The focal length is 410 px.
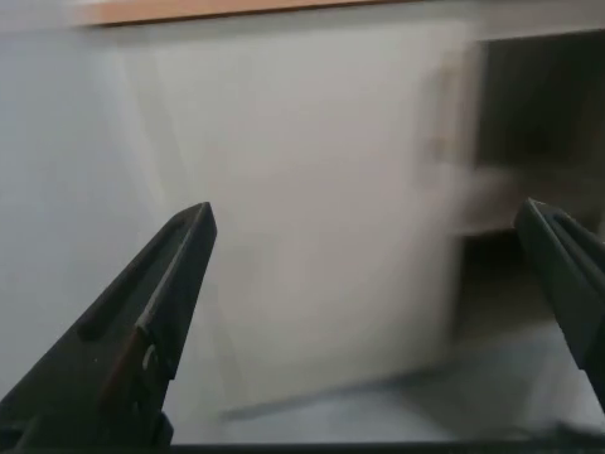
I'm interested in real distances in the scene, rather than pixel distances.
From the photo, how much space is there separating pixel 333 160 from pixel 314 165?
0.025 metres

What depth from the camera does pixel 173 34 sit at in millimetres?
422

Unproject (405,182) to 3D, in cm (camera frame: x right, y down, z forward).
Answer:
(14.5, -6.3, 56.7)

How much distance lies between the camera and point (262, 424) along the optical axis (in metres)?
0.812

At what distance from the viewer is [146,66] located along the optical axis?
1.419 ft

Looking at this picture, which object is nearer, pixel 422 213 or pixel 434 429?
pixel 422 213

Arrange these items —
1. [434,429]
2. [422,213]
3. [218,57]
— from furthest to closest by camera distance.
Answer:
[434,429] → [422,213] → [218,57]

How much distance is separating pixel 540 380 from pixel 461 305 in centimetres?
31.4

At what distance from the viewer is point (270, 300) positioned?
625 millimetres

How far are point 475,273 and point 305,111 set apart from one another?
0.412 metres

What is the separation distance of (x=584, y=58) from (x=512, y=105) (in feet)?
0.370

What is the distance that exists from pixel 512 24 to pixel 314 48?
0.248 m

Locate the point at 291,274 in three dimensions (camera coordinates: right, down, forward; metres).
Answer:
(-0.014, 0.070, 0.608)

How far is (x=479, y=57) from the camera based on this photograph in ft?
1.619

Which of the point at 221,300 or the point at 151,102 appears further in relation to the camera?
the point at 221,300

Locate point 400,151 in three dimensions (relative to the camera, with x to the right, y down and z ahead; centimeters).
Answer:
(13.1, -10.0, 54.1)

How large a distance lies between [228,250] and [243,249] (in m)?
0.020

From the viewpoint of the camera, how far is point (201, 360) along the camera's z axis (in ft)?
2.127

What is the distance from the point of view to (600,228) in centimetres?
67.7

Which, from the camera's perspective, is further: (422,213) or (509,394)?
(509,394)

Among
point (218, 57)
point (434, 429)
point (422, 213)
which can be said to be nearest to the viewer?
point (218, 57)

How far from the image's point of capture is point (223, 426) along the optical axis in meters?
0.740

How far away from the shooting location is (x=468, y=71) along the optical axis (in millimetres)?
499
